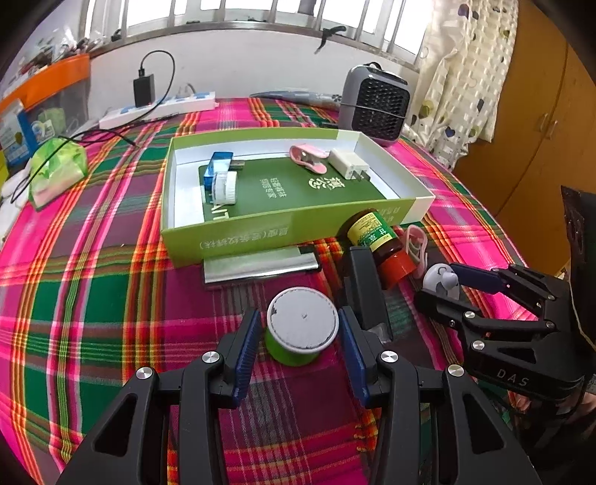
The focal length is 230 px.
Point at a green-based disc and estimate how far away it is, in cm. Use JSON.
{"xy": [303, 325], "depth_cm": 10.1}
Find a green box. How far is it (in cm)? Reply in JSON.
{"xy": [261, 233], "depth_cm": 14.5}
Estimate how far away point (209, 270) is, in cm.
13.6
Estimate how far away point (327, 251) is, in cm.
17.3
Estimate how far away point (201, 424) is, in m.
0.046
